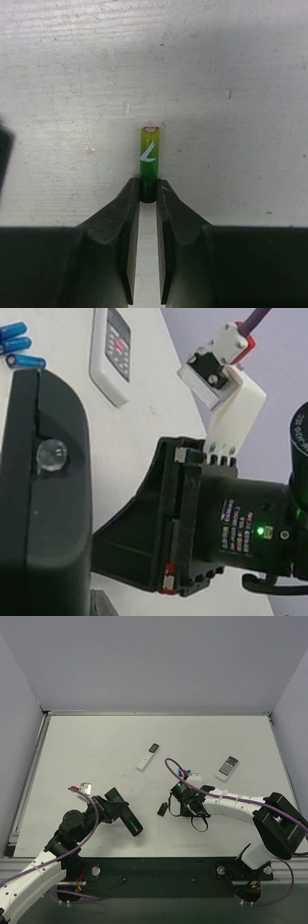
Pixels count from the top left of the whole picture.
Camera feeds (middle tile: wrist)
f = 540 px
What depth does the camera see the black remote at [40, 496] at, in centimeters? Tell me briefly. Relative to the camera, the black remote at [40, 496] sits at a depth of 8.4 centimeters.
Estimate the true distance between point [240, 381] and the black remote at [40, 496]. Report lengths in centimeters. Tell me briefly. A string stretched from point [240, 381] to the black remote at [40, 496] would measure 27.4 centimeters.
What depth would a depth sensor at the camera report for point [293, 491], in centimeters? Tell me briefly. Point [293, 491] appears at a camera distance of 29.2 centimeters.
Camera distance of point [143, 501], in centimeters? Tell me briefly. In this image, the depth of point [143, 501] is roughly 35.6 centimeters.
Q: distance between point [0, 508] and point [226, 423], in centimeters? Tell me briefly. Taking depth into account, point [0, 508] and point [226, 423] are 27.7 centimeters apart.
